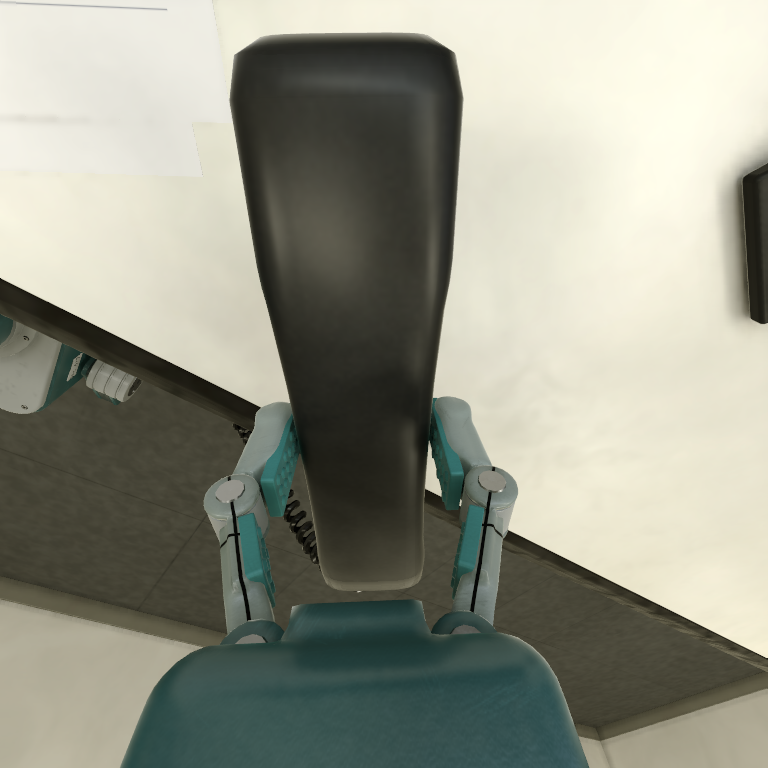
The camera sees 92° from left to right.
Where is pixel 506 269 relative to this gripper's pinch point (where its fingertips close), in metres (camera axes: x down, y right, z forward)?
(-0.075, 0.070, 0.072)

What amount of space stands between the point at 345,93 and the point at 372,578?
161 millimetres

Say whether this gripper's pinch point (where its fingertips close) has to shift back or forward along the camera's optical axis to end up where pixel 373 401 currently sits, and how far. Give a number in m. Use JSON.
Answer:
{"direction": "back", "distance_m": 0.020}

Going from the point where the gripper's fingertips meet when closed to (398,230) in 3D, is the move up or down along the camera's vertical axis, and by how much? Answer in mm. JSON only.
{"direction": "up", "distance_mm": 49}

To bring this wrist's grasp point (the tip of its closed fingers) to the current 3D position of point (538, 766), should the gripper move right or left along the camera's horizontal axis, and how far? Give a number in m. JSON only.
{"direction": "right", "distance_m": 0.023}

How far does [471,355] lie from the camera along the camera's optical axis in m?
0.219

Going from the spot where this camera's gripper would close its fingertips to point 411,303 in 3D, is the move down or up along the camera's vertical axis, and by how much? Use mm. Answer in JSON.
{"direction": "up", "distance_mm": 35}

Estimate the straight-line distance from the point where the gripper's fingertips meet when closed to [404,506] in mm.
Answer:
28

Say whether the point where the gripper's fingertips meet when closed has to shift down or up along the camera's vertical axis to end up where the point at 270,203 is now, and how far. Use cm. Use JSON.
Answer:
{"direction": "up", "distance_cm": 5.4}

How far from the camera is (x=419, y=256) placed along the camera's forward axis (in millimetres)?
81

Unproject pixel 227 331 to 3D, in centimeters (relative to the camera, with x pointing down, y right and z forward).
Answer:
(-2.9, -8.7, 20.5)

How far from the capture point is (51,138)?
154 mm

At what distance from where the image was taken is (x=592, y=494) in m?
0.292

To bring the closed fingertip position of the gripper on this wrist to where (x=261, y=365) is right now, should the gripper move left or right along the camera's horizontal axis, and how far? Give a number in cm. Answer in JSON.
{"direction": "left", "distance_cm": 6.6}

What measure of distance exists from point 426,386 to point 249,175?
63mm

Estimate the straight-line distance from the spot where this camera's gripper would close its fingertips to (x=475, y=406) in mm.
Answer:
137

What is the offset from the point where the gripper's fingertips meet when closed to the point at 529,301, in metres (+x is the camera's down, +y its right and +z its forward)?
(-0.061, 0.085, 0.082)

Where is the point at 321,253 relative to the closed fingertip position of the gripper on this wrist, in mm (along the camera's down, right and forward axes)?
(-44, -7, -39)

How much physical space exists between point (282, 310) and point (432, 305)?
3.5cm

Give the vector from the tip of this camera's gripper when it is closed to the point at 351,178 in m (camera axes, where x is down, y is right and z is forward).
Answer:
(-0.057, 0.000, -0.045)
